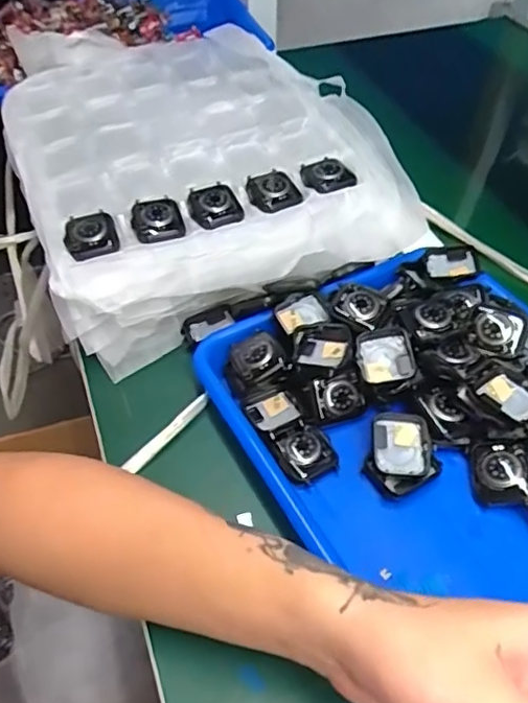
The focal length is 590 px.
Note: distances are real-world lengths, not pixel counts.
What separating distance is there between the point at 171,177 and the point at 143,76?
0.163m

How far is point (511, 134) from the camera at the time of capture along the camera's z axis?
0.948 meters

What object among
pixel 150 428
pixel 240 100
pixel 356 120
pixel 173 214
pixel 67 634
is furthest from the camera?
pixel 67 634

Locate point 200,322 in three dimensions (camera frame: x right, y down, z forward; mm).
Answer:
(-53, -24, 488)

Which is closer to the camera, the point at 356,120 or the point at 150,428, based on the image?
the point at 150,428

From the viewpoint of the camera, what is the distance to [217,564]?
0.286 meters

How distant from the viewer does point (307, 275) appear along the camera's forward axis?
470mm

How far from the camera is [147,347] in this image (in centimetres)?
46.1

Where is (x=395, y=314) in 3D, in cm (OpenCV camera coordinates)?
(9.7, -2.7, 43.6)

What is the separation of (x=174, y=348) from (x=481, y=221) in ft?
2.636

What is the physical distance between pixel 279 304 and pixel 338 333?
0.169ft

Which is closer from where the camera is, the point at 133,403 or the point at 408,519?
the point at 408,519

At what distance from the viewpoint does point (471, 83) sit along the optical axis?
94.4 cm

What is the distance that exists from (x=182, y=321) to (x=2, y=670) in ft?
2.453

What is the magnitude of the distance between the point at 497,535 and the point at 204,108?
44.9 centimetres

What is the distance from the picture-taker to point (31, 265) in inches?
24.38

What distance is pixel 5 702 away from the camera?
890 millimetres

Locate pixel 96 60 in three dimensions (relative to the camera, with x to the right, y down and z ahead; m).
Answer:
(-0.177, -0.309, 0.629)

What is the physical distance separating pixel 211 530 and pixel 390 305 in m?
0.229

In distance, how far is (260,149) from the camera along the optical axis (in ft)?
1.716

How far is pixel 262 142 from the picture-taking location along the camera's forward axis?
0.530 meters

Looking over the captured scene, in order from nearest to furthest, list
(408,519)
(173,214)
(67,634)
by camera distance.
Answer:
(408,519) < (173,214) < (67,634)

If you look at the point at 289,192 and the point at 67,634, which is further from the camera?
the point at 67,634
